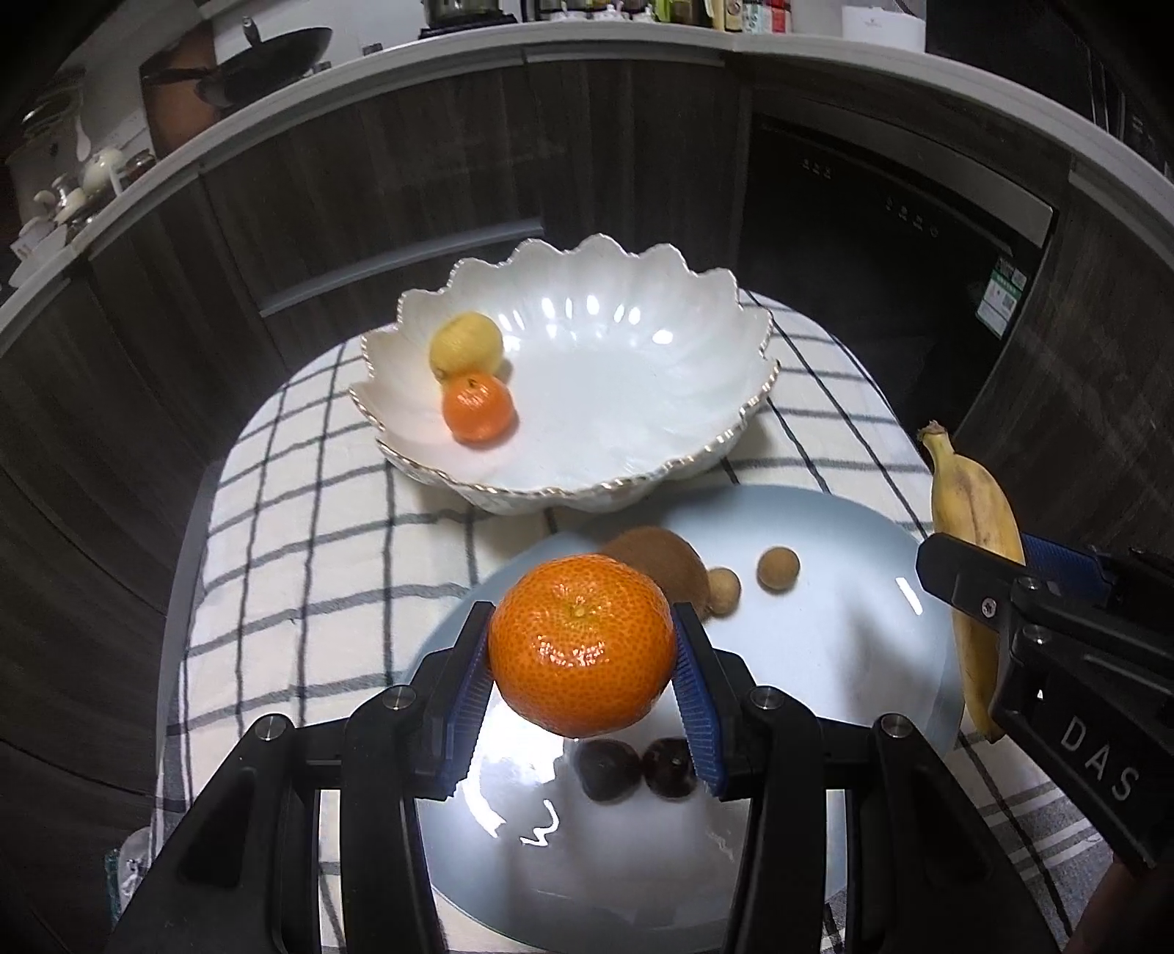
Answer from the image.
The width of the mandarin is 4.2 centimetres.
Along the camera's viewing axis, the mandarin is 8.9 centimetres out.
